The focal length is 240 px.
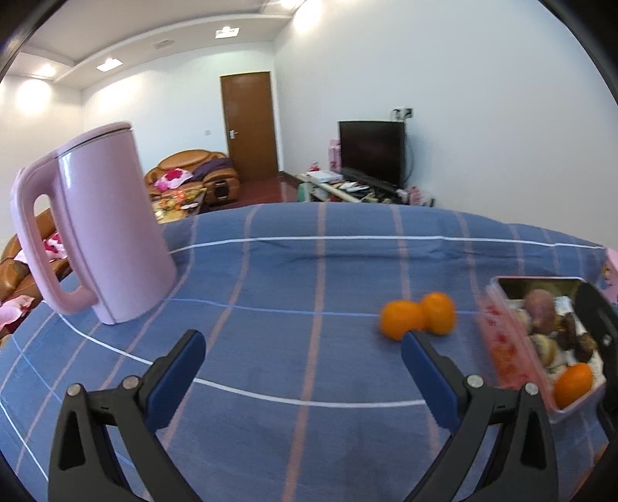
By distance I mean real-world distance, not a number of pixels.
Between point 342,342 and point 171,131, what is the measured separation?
4210 mm

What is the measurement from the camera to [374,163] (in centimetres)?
152.2

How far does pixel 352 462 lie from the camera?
10.4 centimetres

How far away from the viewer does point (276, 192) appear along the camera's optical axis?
131.78 inches

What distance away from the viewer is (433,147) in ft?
3.751

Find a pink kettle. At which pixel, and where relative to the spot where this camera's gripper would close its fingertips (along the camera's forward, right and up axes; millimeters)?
(104, 228), offset (43, -198, 71)

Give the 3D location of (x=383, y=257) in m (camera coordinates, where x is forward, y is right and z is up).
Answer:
(0.244, 0.088, 0.007)

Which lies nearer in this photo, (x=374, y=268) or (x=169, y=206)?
(x=374, y=268)

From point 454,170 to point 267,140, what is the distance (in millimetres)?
3452

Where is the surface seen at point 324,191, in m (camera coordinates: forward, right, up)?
(1.976, 0.191, 0.626)

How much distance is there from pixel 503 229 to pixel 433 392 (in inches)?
11.12

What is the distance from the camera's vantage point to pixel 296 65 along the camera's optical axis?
93.65 inches

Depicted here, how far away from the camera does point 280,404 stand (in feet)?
0.473

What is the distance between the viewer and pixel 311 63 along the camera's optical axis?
80.80 inches

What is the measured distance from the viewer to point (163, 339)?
19.4 cm

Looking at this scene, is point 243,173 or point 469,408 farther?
point 243,173

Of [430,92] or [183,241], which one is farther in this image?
[430,92]

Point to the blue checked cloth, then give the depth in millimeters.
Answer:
[293, 277], 254 millimeters

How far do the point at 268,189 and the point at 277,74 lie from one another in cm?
213.1
